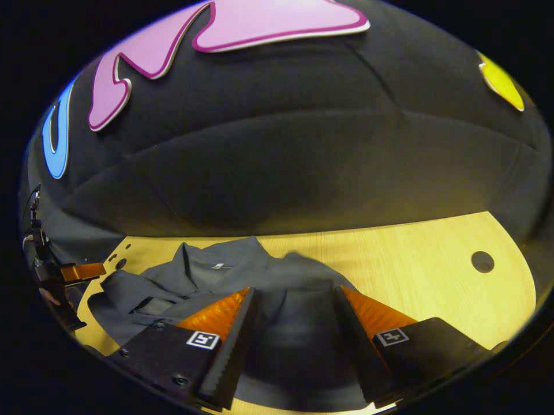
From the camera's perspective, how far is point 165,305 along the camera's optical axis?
237 mm

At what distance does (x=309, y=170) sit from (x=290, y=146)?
1.63 inches

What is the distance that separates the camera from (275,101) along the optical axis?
0.152 m

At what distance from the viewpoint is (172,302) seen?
0.244 meters

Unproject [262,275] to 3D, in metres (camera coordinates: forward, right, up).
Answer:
(0.255, -0.023, -0.113)

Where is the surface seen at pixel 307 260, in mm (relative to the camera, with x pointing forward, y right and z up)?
(259, 45, -88)

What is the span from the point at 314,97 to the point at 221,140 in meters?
0.110

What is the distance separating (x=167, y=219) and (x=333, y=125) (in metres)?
0.342

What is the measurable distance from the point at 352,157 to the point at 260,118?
4.49 inches

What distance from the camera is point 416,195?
226 mm

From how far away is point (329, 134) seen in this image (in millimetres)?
175

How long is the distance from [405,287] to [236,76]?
0.341 metres

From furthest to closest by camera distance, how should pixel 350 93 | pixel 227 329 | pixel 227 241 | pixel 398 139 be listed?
pixel 227 241, pixel 398 139, pixel 350 93, pixel 227 329

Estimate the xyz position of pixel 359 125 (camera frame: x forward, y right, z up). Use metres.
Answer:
(0.162, 0.084, 0.099)

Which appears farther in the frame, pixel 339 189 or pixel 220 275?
pixel 220 275

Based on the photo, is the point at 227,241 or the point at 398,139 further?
the point at 227,241

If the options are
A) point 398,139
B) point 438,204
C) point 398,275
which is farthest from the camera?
point 438,204

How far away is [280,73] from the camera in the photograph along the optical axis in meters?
0.128

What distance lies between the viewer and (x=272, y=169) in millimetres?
217

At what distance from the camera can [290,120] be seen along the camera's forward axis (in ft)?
0.549

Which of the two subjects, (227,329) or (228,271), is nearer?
(227,329)

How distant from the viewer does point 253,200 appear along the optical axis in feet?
0.860

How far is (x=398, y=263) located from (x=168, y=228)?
44.7 cm
